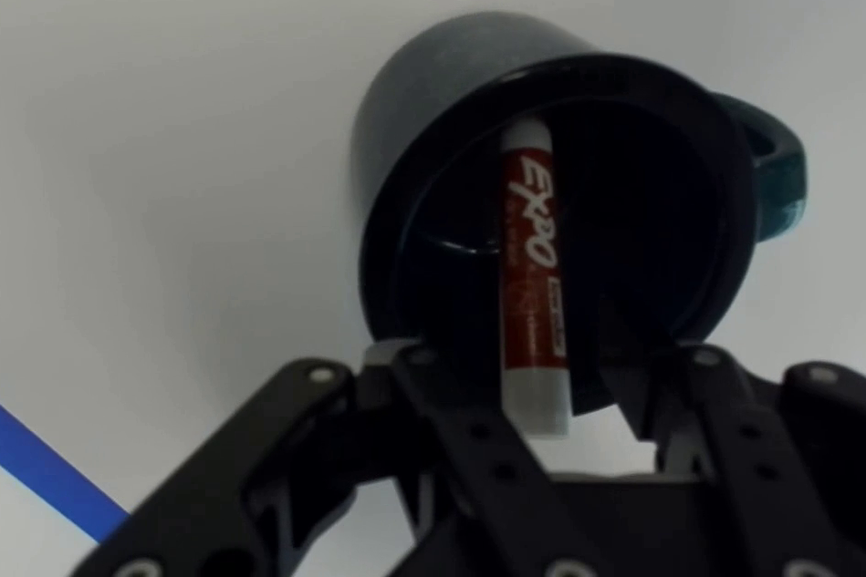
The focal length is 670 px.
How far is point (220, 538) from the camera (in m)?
0.08
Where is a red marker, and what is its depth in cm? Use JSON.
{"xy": [528, 276], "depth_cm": 17.6}
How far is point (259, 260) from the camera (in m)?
0.25
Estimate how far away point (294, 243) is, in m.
0.25
